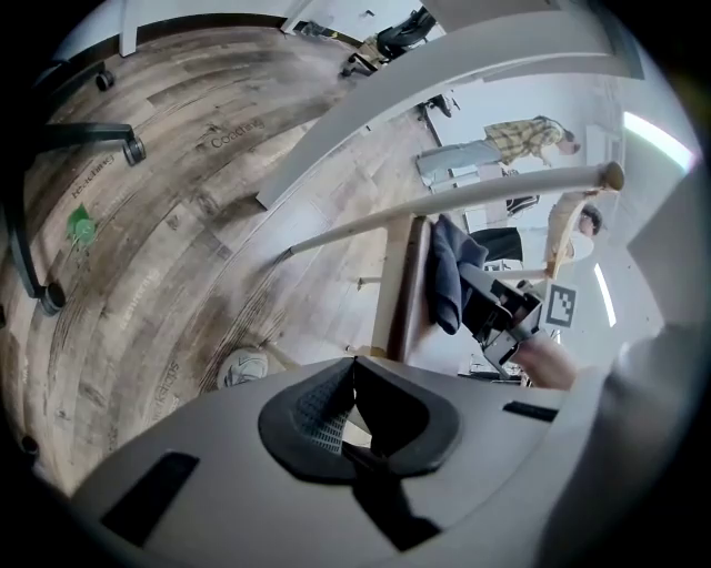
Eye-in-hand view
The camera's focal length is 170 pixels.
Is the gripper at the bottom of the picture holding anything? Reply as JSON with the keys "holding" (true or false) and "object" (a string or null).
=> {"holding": false, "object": null}
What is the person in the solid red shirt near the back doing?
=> The shirt is plaid and yellowish, not solid red; they're leaning forward.
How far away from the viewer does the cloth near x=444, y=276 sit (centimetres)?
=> Roughly 18.6 centimetres
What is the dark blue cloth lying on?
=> The seat of a wooden chair.
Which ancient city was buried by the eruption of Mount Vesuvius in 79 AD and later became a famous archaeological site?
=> Pompeii was buried by the eruption of Mount Vesuvius in 79 AD.
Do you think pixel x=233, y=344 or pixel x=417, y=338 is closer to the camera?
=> Pixel x=417, y=338
